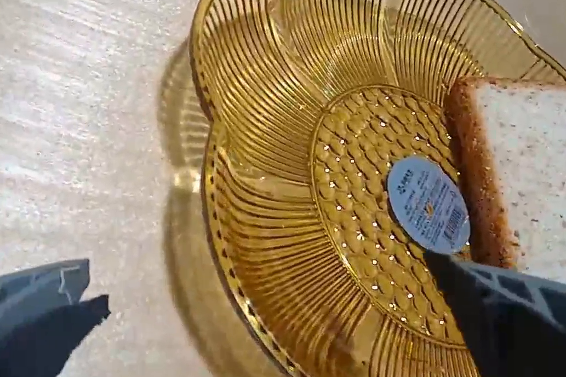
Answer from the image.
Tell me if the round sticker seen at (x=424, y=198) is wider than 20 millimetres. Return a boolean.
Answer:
True
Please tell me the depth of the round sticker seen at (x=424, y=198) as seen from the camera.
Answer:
Approx. 20.1 centimetres
